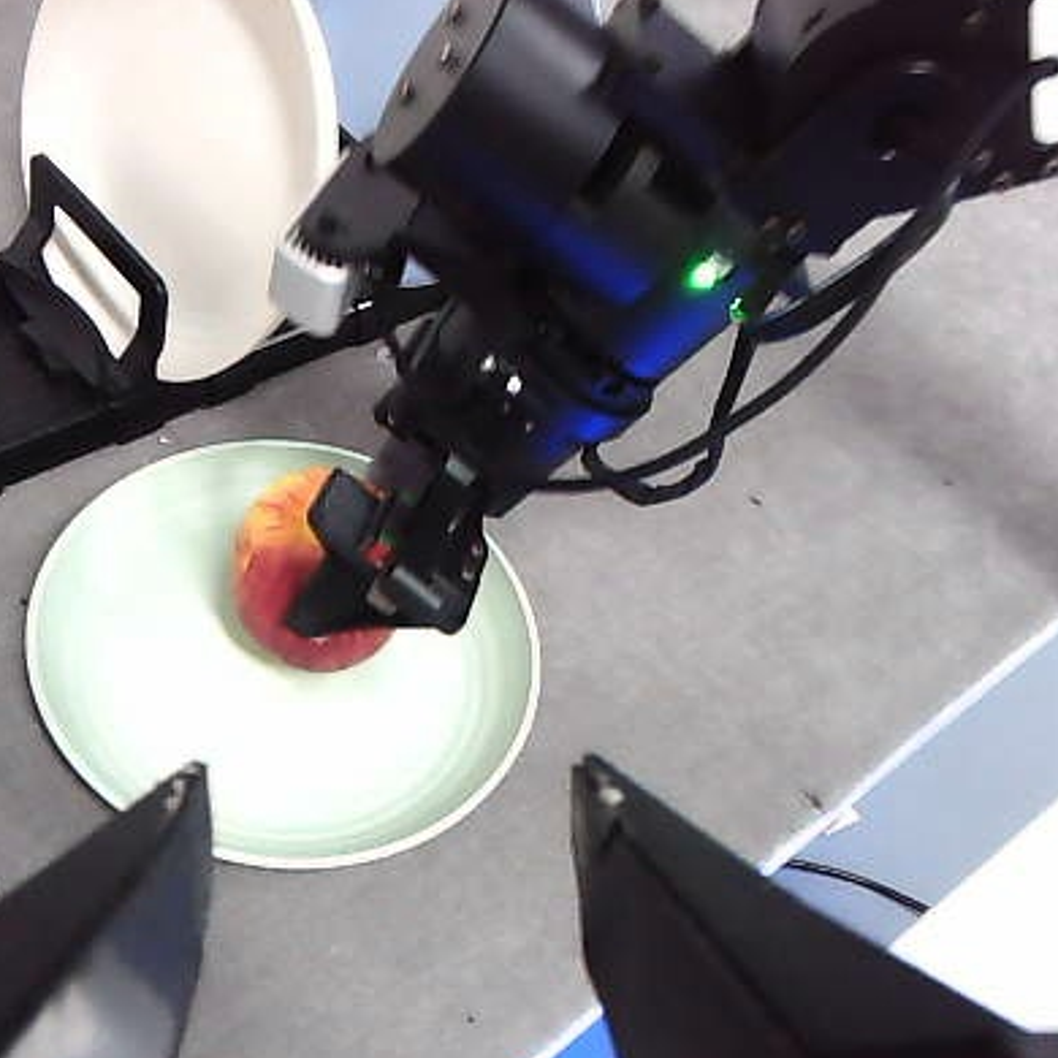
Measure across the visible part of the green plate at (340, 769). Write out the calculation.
True size ~ 19.7 cm
Edge pixels: (74, 520), (480, 796)
Size in pixels = sqrt((480 - 74)**2 + (796 - 520)**2) = 491 px
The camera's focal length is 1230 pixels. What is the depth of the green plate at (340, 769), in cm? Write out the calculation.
Depth = focal length * true size / size in pixels = 1230 * 19.7 / 491 = 49.4 cm
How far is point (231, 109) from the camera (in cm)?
52.8
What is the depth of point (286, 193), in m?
0.510
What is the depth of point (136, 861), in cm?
10.6
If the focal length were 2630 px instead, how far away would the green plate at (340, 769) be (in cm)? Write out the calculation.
Depth = focal length * true size / size in pixels = 2630 * 19.7 / 491 = 105.5 cm
